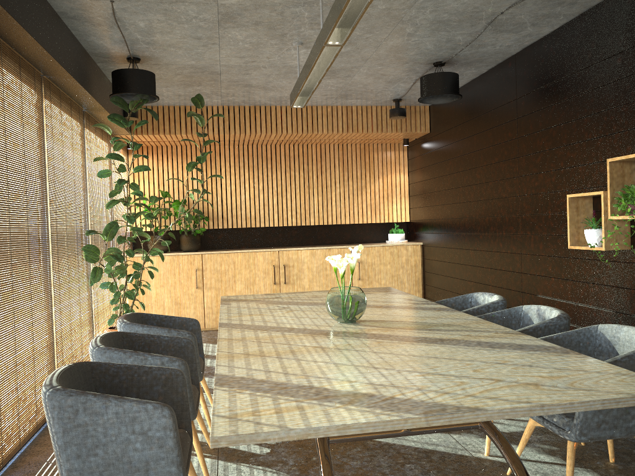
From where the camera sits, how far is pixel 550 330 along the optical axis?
3825 mm

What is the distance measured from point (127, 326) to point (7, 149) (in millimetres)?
1597

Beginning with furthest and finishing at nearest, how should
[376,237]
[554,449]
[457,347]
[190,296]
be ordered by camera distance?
1. [376,237]
2. [190,296]
3. [554,449]
4. [457,347]

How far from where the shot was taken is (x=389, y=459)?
3766mm

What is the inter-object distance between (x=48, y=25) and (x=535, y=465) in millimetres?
4851

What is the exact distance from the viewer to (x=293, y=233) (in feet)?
32.4

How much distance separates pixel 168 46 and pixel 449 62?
3221 mm

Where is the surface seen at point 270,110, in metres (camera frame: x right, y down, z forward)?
(-0.73, -1.96, 8.44)

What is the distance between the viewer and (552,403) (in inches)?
80.2

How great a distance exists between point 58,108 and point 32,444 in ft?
10.2

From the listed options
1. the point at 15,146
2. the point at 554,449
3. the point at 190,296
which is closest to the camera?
the point at 554,449

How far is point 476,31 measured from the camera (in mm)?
5460

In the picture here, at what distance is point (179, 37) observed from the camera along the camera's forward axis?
17.5 feet

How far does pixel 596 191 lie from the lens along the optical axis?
4604mm

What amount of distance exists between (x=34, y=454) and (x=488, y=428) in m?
3.31

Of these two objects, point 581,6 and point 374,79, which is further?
point 374,79

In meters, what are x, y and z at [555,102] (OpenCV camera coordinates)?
(2.39, -1.36, 5.51)

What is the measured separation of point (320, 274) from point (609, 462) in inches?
233

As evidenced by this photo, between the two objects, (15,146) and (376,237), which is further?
(376,237)

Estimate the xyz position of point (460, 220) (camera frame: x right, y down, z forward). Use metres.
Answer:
(2.05, -0.24, 7.87)

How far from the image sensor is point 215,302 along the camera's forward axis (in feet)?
29.1

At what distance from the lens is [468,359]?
2732 millimetres

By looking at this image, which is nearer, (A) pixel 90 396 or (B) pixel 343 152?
(A) pixel 90 396
